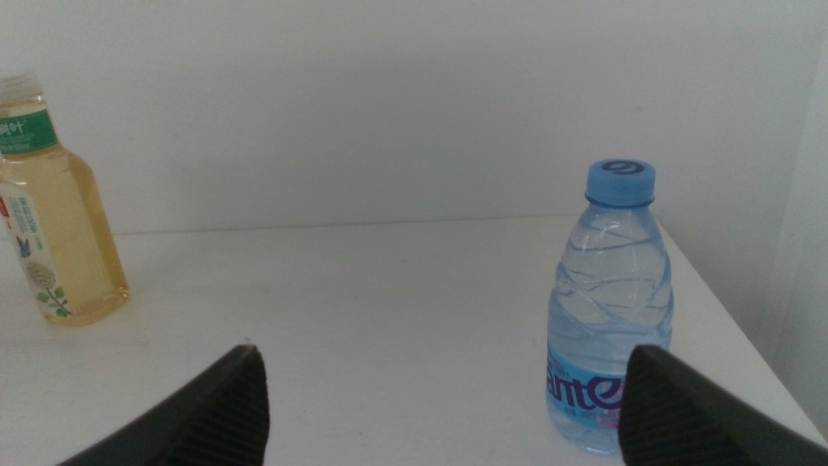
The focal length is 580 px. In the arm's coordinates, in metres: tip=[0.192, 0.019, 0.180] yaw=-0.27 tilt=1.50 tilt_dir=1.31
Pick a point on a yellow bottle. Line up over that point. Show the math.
Yellow bottle: at (47, 221)
Spot straight below the gripper: below the image
Error right in the image ≈ -0.298 m
Error up in the image ≈ 0.322 m
Image right, in the arm's axes = (cos(yaw), sin(yaw)) = (cos(-0.27), sin(-0.27)) = (0.964, -0.267)
Image up, in the arm's axes = (-sin(yaw), cos(yaw)) = (0.267, 0.964)
Move = error right × image right + error up × image up = -0.298 × (0.964, -0.267) + 0.322 × (0.267, 0.964) = (-0.201, 0.390) m
Target = tip + move = (0.192, 0.019) + (-0.201, 0.390) = (-0.009, 0.409) m
Distance to move = √((-0.201)² + 0.390²) = 0.439 m
Already lined up (within 0.02 m)? 0.439 ≥ 0.02, so no
